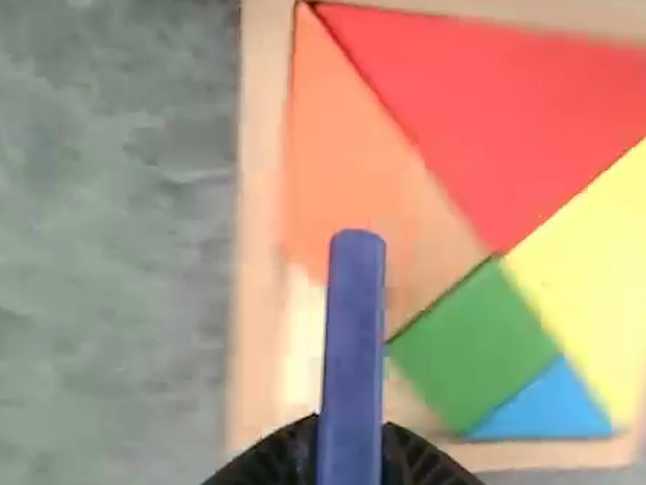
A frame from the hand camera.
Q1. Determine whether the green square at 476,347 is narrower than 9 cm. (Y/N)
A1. Y.

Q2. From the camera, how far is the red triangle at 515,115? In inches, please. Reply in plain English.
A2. The distance from the camera to the red triangle at 515,115 is 6.0 in.

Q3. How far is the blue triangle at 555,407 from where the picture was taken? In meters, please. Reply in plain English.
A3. The blue triangle at 555,407 appears at a camera distance of 0.185 m.

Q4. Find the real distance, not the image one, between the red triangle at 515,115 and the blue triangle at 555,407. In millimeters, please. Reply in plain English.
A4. Going straight from the red triangle at 515,115 to the blue triangle at 555,407 covers 80 mm.

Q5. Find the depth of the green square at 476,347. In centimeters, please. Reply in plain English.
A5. Measured from the camera, the green square at 476,347 is 17.0 cm away.

